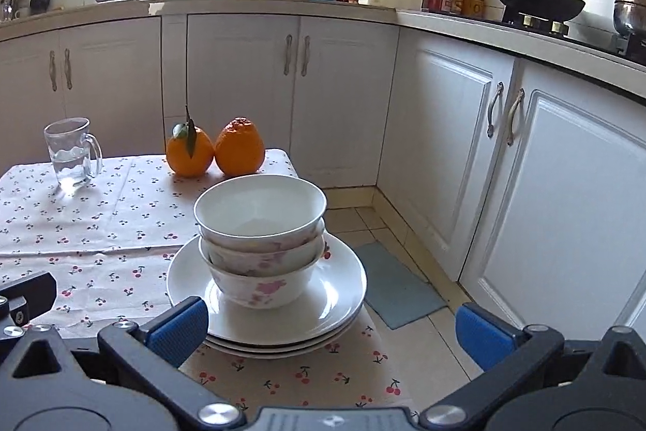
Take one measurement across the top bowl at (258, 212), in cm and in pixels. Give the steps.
Physical size ≈ 10.7 cm
Opposite edges: (194, 213), (323, 213)
Apparent size = 323 - 194 = 129 px
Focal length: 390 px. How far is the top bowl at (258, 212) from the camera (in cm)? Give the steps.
Distance from the camera = focal length · physical size / apparent size = 390 · 10.7 / 129 = 32.3 cm
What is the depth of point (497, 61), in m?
0.832
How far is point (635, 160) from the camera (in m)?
0.525
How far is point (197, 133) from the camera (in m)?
0.553
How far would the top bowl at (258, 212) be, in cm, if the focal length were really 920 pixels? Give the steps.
Distance from the camera = focal length · physical size / apparent size = 920 · 10.7 / 129 = 76.3 cm
